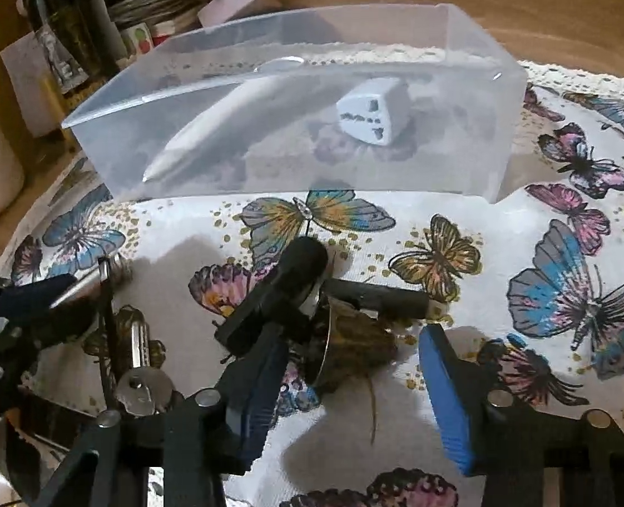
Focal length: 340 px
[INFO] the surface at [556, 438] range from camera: 2.2 inches
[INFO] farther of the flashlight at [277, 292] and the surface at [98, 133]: the surface at [98, 133]
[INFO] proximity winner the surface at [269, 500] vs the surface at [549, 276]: the surface at [269, 500]
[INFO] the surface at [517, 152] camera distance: 7.3 inches
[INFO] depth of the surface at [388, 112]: 5.5 inches
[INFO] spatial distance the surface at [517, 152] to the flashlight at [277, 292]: 6.8 inches
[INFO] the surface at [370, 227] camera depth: 6.4 inches
